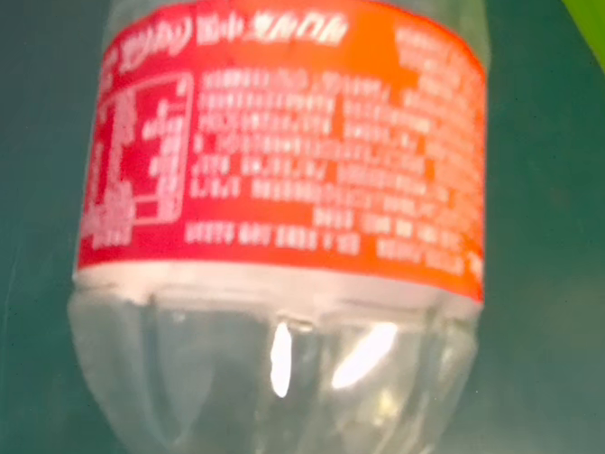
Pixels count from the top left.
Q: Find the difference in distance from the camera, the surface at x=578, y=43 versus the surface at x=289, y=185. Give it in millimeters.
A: 160mm
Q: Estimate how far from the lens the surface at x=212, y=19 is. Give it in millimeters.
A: 84mm
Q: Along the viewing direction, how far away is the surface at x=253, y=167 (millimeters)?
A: 79mm
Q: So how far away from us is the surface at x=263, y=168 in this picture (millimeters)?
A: 79mm
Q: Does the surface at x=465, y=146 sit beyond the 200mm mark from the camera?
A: no
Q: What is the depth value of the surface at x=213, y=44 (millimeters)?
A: 83mm
